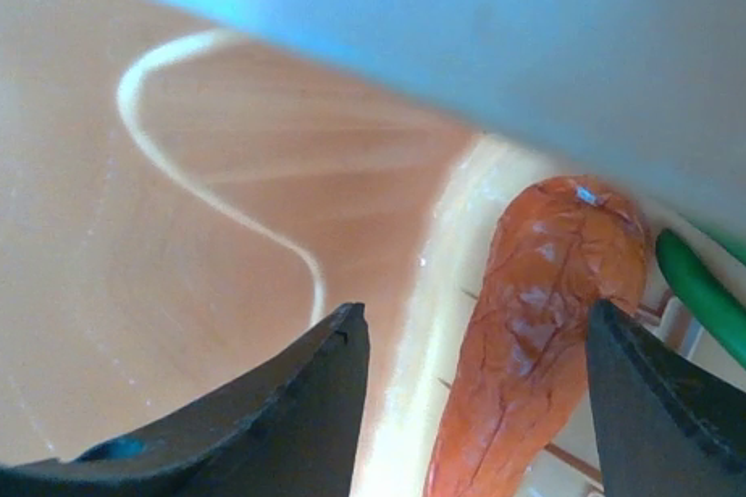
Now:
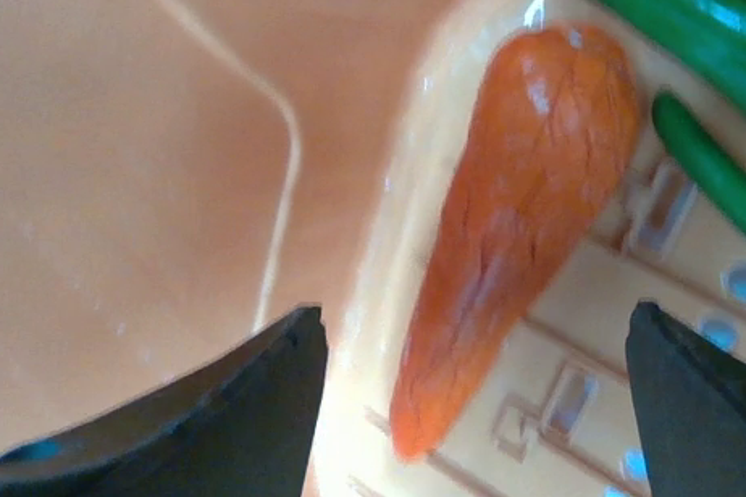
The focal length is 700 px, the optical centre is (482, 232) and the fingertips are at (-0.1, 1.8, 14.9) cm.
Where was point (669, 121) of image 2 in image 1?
[669, 254]
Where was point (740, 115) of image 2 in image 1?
[738, 255]
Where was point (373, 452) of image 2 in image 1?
out of view
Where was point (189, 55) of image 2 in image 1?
[213, 219]
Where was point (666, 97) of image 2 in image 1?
[667, 234]
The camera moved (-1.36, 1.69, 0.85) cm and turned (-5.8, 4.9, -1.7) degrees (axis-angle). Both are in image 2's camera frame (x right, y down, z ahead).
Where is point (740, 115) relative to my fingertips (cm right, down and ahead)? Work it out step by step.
Same point in image 1: (738, 255)
Lens distortion: small
With the camera's turn undone = (738, 255) rotated by (5.8, -4.9, 1.7) degrees = (673, 191)
Shift in y = 191 - 115 = 76 px
Pixels from centre = 191 - 232 = -41 px
Depth = (focal length × move down - pixels from centre × move ahead) / shift = (700 × 1.69 - (-41) × 0.85) / 76 = (1183 - (-34.85)) / 76 = 1217.85 / 76 = 16.0 cm
Right of the camera = (x - centre x) × depth / focal length = (740 - 482) × 16.0 / 700 = 5.9 cm
Down from the camera = (y - centre y) × depth / focal length = (115 - 232) × 16.0 / 700 = -2.7 cm
Offset = (right, down, depth) - fingertips = (5.9, -2.7, 16.0) - (-0.1, 1.8, 14.9) = (6.0, -4.5, 1.1) cm
Is that point where the fingertips would close? no
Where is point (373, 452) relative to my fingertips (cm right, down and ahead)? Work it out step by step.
Same point in image 1: out of view, so can't triangulate
Estimated depth ≈ 25.5 cm
Right of the camera = (x - centre x) × depth / focal length = (373 - 482) × 25.5 / 700 = -4.0 cm
Down from the camera = (y - centre y) × depth / focal length = (452 - 232) × 25.5 / 700 = 8.0 cm
Offset = (right, down, depth) - fingertips = (-4.0, 8.0, 25.5) - (-0.1, 1.8, 14.9) = (-3.9, 6.2, 10.6) cm
Is that point where the fingertips would close? no
